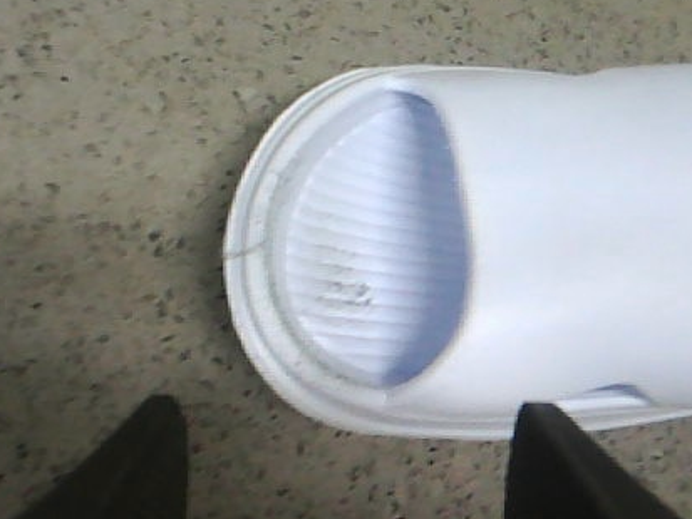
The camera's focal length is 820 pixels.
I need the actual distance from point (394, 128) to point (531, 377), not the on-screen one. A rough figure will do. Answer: 7cm
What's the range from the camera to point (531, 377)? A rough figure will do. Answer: 18cm
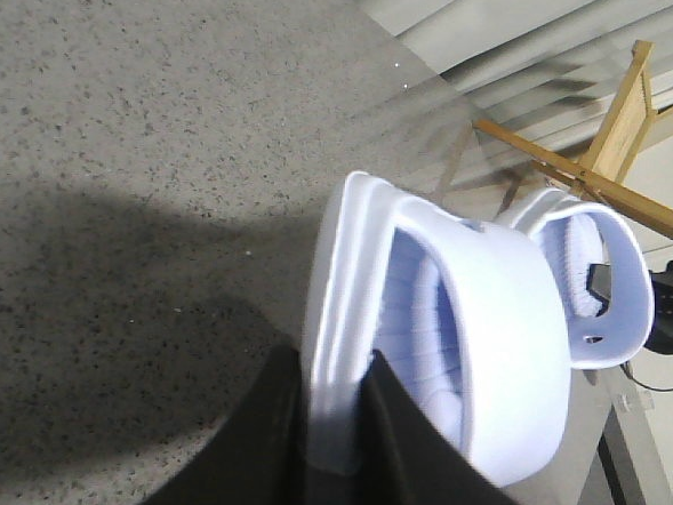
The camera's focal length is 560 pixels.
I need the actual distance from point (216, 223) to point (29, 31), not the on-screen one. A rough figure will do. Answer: 12cm
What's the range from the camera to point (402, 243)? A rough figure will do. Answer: 16cm
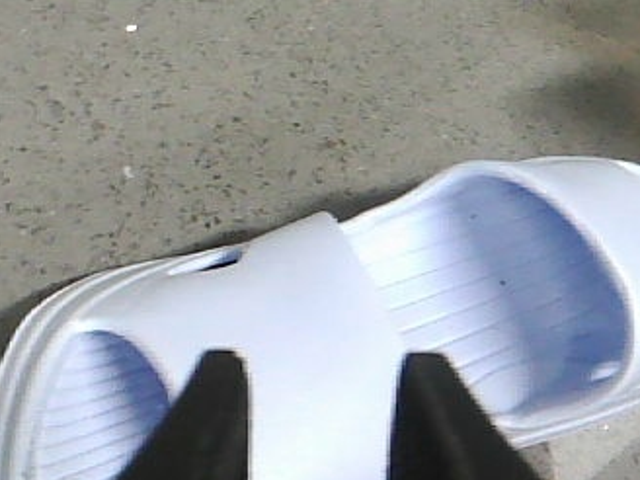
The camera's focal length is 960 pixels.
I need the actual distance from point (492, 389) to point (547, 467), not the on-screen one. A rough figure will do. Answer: 10cm
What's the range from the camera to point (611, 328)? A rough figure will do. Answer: 32cm
